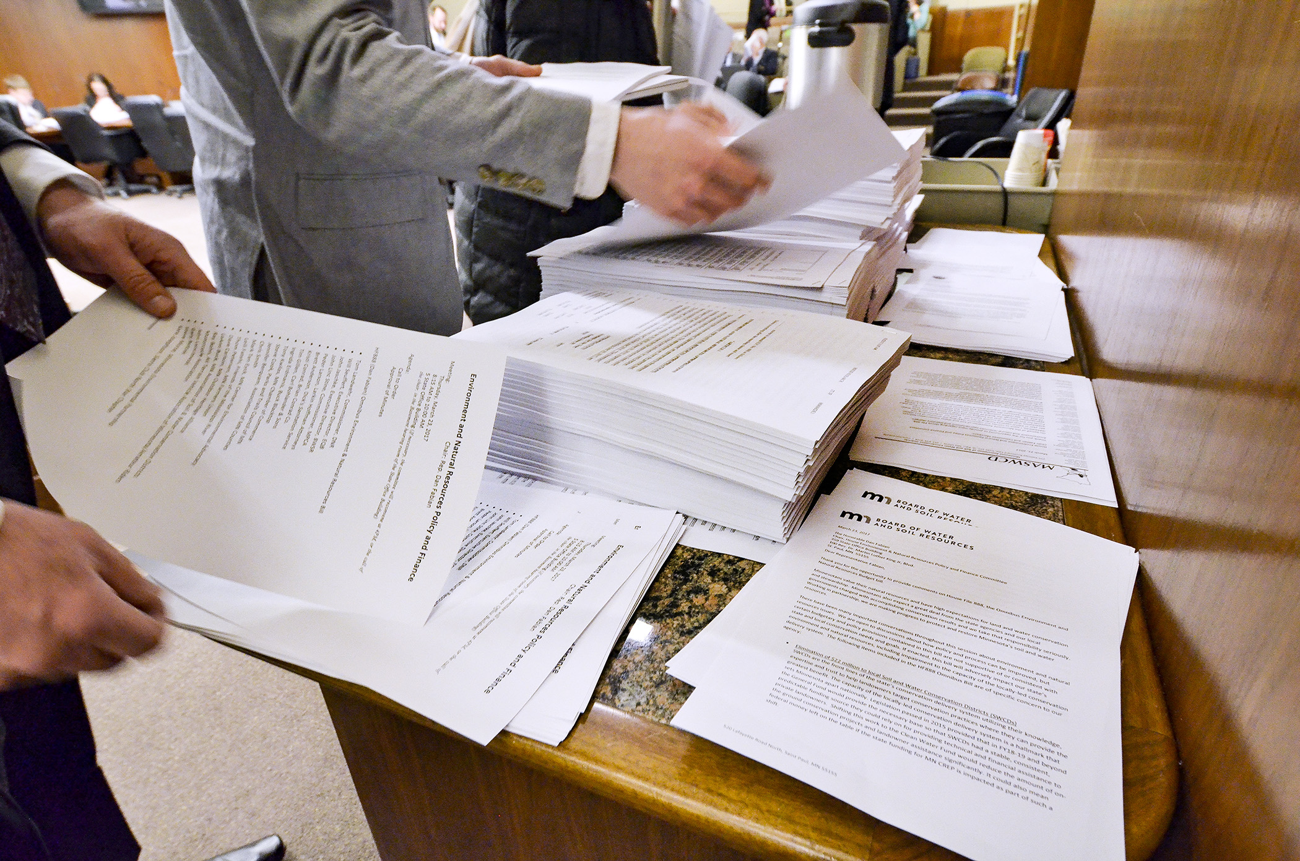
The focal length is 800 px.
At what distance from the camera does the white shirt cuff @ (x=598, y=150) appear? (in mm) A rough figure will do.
Its depth is about 565 millimetres.
